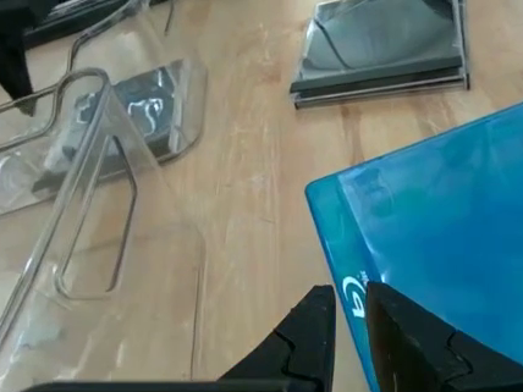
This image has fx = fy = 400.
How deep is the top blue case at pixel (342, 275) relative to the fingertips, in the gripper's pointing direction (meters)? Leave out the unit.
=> 0.04
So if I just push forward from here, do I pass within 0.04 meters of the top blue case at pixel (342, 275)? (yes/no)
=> yes
